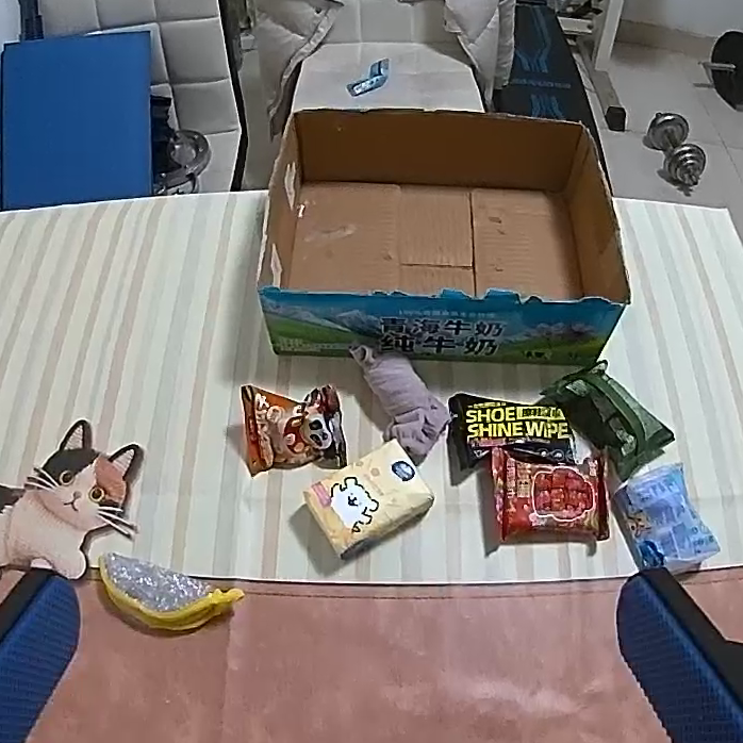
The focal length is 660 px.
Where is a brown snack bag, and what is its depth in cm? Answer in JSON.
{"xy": [291, 428], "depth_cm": 56.7}
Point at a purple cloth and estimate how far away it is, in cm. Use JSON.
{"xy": [403, 402], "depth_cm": 59.1}
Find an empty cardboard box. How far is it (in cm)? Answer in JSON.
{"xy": [440, 223], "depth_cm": 71.8}
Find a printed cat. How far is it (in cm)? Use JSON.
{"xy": [19, 515], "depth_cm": 56.8}
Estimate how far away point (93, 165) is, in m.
1.06
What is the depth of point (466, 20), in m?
1.27
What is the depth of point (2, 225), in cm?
75.5
